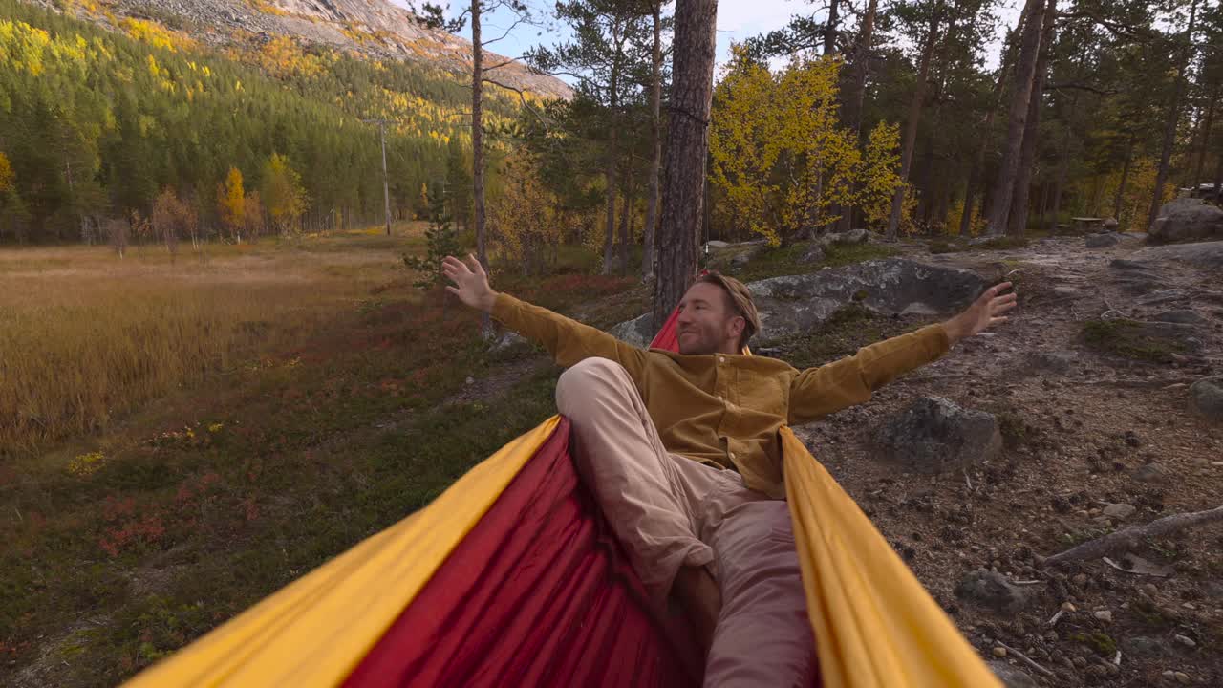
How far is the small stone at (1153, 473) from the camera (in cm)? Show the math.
Opposite edges: (1131, 474), (1170, 474)
Actual size ≈ 26.3 cm
Size in the image = 1170 − 1131 = 39 px
Focal length ≈ 520 px
Depth = focal length × actual size / size in the image = 520 × 26.3 / 39 = 350.7 cm
